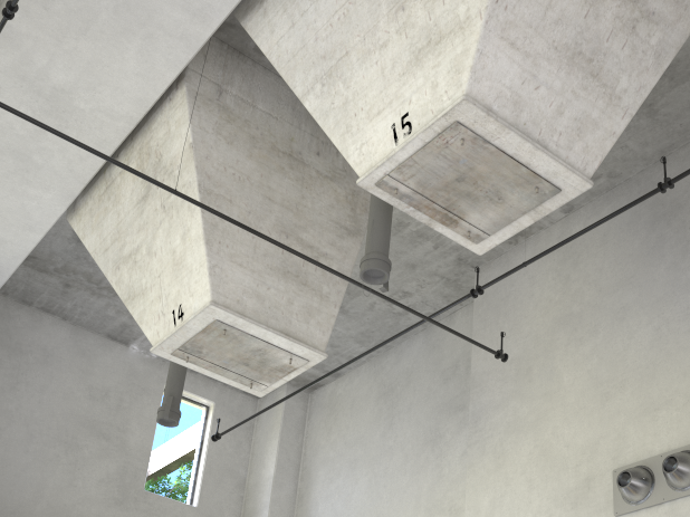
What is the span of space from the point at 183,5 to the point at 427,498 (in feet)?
21.0

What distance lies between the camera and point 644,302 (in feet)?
31.4

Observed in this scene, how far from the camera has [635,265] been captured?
9.91m

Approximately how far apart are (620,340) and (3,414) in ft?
26.5

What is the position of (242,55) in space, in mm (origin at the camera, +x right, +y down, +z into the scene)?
(-966, -1890, 9732)

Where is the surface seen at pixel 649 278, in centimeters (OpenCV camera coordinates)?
(298, 20, 967)

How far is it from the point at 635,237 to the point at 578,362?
1389 millimetres

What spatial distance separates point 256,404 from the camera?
50.9 ft

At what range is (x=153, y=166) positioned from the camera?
371 inches

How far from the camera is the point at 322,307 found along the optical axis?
29.4ft

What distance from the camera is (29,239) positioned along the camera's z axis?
11256 mm

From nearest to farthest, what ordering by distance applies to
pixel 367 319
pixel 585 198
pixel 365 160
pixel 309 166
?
pixel 365 160
pixel 309 166
pixel 585 198
pixel 367 319

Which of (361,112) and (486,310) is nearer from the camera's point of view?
(361,112)

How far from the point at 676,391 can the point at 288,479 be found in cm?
704

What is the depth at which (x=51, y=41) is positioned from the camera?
29.0 feet

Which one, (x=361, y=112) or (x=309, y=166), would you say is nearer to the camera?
(x=361, y=112)

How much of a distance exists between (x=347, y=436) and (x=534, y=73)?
831cm

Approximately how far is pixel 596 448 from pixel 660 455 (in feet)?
2.61

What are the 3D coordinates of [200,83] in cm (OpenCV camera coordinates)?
(-130, -155, 923)

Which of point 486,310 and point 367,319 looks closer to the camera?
point 486,310

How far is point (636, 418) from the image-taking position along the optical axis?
8.97 metres

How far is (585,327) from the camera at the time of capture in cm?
1010

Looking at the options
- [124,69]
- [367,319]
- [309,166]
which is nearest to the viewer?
[124,69]
